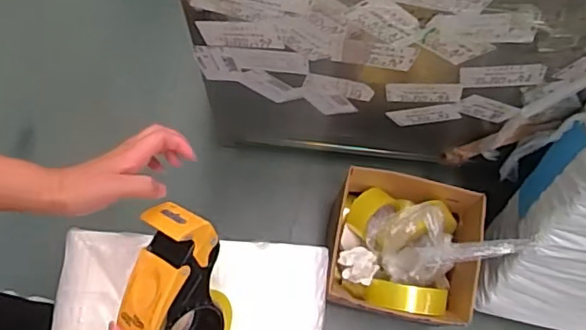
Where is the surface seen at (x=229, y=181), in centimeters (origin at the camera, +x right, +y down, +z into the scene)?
(-18.1, 4.7, 164.6)

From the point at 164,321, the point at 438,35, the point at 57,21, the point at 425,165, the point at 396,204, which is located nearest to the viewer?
the point at 164,321

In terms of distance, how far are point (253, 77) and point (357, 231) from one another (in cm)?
42.7

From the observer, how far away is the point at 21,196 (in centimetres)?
50.0

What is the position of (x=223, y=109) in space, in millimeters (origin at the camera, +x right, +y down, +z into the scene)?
(-165, -131, 1367)

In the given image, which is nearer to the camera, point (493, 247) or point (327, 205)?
point (493, 247)

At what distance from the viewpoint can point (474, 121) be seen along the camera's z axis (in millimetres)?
1157

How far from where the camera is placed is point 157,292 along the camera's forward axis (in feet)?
1.763

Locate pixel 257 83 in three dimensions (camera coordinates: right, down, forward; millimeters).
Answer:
(-68, -154, 1091)

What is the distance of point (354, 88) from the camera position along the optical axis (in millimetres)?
1063

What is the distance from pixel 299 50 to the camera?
94.3 centimetres

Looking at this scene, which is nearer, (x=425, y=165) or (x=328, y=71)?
(x=328, y=71)

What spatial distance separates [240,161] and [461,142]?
649 millimetres

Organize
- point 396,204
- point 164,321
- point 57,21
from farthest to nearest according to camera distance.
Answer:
point 57,21 → point 396,204 → point 164,321

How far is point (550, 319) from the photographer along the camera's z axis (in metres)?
1.320

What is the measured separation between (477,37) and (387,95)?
10.10 inches

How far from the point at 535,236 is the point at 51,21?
168.9cm

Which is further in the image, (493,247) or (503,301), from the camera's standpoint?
(503,301)

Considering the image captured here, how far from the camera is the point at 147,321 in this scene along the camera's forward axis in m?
0.534

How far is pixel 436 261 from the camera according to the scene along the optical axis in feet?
3.822

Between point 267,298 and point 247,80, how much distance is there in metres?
0.524

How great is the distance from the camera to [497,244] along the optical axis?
1.148 m

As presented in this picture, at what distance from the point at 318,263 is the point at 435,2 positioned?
0.384 m
